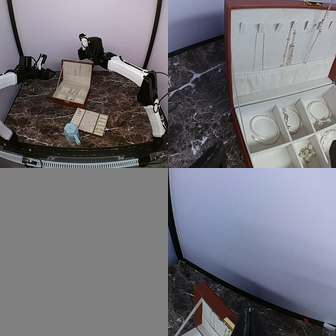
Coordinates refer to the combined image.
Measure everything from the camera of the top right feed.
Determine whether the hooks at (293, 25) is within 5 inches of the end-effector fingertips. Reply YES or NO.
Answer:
NO
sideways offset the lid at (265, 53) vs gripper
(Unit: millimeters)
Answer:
19 millimeters to the left
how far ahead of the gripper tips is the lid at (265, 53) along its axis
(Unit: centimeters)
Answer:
17.3 centimeters
